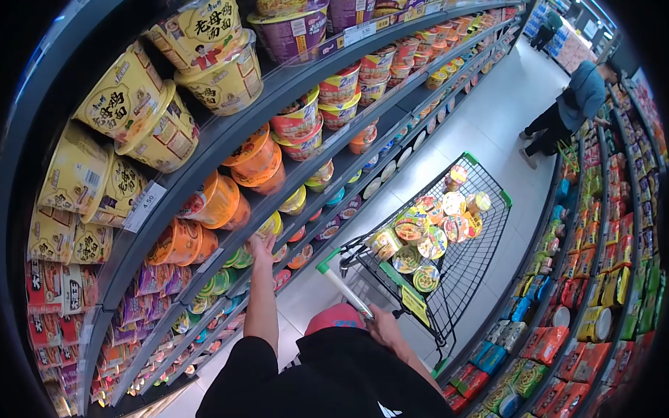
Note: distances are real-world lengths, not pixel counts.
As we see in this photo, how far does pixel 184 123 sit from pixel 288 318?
55.63 inches

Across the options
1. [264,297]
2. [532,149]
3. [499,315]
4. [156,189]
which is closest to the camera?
[156,189]

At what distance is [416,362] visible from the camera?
43.4 centimetres

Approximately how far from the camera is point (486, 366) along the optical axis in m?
0.854

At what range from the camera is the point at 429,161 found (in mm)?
1642

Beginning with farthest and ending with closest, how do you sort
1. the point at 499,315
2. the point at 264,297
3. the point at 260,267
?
the point at 499,315, the point at 260,267, the point at 264,297

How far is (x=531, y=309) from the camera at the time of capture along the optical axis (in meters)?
1.006

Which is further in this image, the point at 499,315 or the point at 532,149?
the point at 532,149

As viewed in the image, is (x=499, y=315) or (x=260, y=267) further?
(x=499, y=315)

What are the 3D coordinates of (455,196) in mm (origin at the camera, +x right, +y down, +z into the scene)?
(616, -68, 1012)

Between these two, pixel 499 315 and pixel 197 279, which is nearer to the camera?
pixel 197 279

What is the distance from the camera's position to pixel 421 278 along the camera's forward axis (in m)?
0.958

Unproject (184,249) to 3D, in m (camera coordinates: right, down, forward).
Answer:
(-0.325, 0.085, 0.396)

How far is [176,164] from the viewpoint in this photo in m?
0.276

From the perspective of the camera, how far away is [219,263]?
0.570m

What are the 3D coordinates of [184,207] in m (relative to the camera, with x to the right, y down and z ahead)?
(-0.295, -0.005, 0.366)

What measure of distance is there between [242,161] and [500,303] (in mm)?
1920

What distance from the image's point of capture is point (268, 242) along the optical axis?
714 millimetres

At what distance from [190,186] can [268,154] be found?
186mm

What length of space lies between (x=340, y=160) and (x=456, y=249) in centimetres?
77.8

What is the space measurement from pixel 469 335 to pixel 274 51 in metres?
1.937

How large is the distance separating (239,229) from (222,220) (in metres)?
0.099

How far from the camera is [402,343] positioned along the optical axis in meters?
0.483
